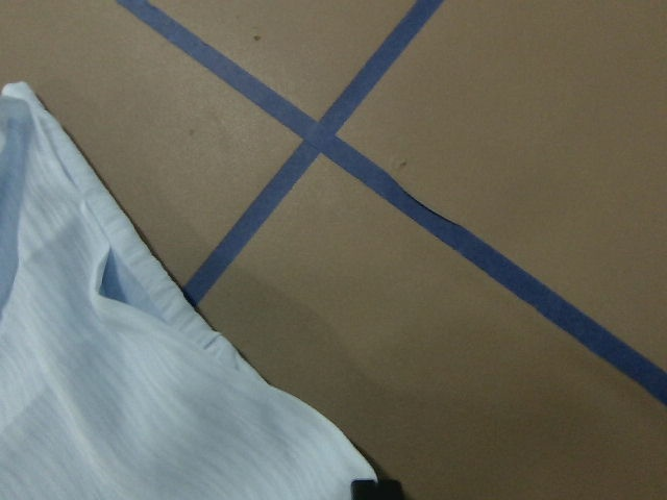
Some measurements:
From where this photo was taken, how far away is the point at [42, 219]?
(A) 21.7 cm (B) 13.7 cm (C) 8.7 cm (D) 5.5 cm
(A) 21.7 cm
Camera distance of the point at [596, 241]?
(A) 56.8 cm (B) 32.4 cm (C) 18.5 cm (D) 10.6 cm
(C) 18.5 cm
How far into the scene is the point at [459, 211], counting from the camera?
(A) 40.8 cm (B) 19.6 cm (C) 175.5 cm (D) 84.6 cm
(B) 19.6 cm
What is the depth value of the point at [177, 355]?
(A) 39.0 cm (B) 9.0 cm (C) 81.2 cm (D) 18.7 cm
(D) 18.7 cm
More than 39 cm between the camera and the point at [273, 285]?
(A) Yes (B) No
(B) No
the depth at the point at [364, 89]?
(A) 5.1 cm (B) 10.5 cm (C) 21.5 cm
(C) 21.5 cm
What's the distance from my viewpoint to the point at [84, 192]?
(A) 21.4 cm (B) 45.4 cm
(A) 21.4 cm
